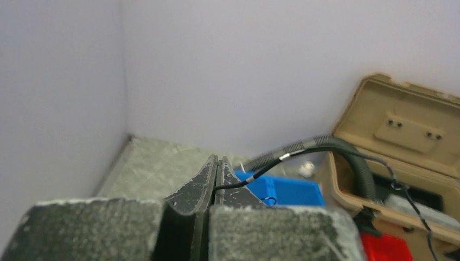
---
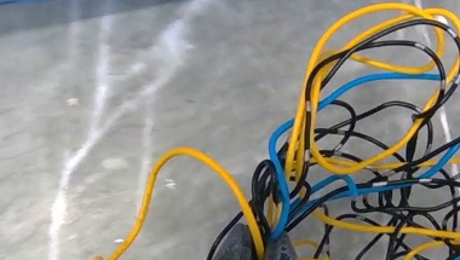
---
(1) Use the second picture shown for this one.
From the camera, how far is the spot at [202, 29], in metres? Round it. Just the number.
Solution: 0.23
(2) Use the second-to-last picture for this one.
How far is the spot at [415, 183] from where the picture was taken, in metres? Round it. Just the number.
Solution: 0.76
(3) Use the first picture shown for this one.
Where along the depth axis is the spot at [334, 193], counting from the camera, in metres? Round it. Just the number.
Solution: 0.60
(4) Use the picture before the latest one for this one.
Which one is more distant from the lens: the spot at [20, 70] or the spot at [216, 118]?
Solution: spot at [216, 118]
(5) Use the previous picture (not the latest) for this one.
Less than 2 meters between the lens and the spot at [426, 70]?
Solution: yep
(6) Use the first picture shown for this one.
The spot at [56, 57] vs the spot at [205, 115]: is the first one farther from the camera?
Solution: nope
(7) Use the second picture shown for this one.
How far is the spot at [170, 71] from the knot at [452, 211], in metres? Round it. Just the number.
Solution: 0.14
